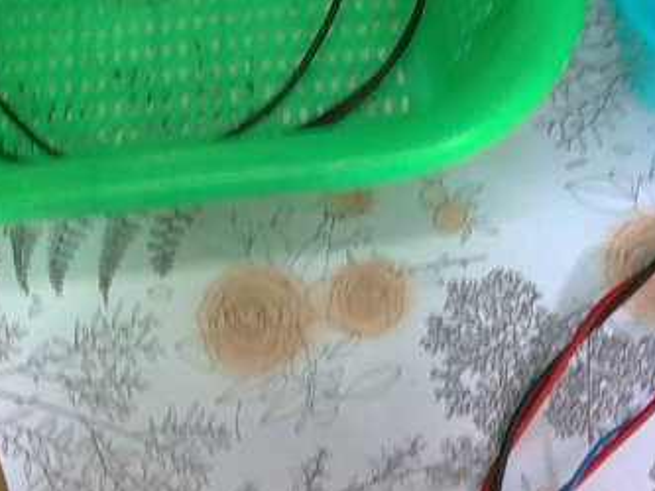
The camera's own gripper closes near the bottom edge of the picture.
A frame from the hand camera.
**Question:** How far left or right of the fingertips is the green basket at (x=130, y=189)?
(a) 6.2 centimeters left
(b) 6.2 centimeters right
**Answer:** a

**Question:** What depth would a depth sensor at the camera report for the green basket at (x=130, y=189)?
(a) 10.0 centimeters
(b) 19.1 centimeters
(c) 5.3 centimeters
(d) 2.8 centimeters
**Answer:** b

